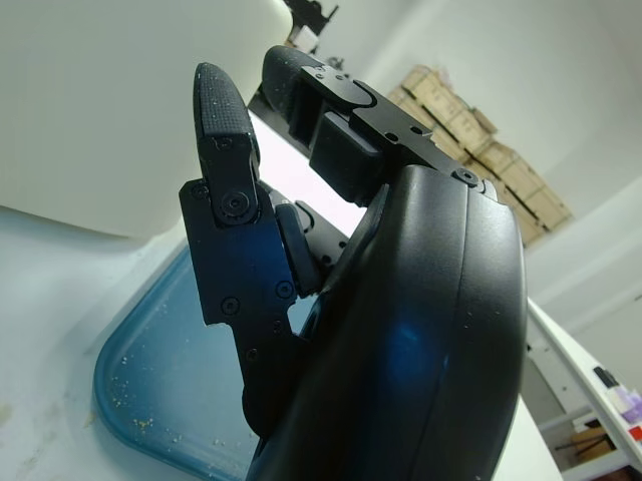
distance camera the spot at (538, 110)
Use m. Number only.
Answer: 2.785
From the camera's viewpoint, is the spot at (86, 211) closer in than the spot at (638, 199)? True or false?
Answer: true
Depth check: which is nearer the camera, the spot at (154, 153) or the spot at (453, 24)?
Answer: spot at (154, 153)
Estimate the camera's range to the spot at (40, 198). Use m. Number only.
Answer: 0.149
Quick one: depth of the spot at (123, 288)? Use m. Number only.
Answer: 0.160
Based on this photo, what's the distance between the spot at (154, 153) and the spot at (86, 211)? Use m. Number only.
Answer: 0.050
